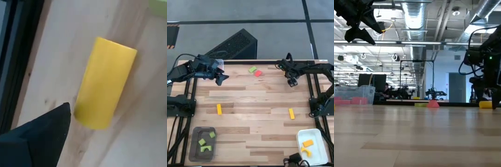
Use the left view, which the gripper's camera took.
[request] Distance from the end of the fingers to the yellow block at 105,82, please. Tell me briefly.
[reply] My estimate: 2.6cm.
